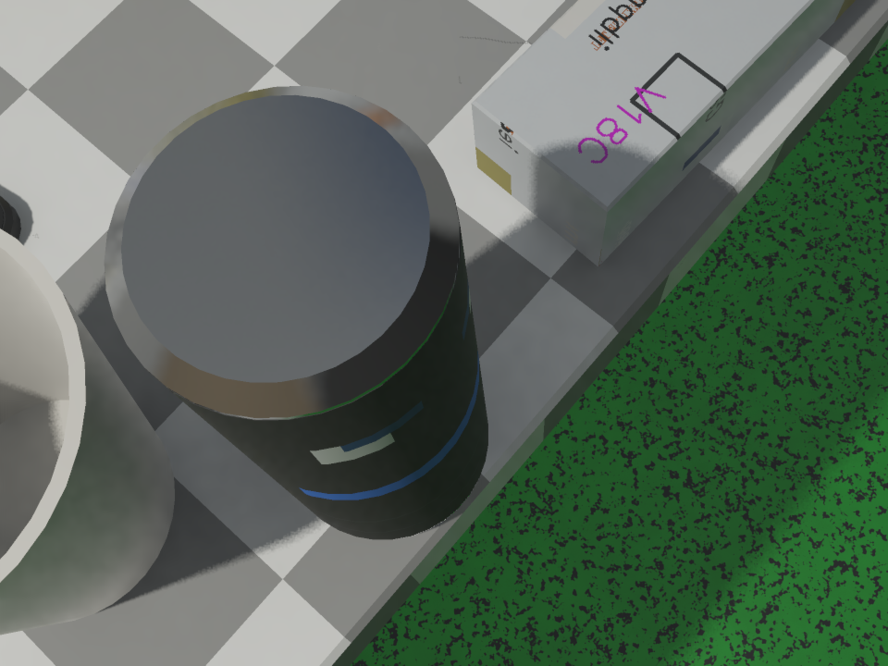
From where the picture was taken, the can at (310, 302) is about 6.0 inches away.
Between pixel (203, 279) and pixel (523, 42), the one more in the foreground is pixel (203, 279).
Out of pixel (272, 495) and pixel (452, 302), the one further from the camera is pixel (272, 495).
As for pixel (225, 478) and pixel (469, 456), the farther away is pixel (225, 478).
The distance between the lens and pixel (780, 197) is 43.5 inches.
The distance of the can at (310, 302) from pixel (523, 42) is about 7.4 inches.
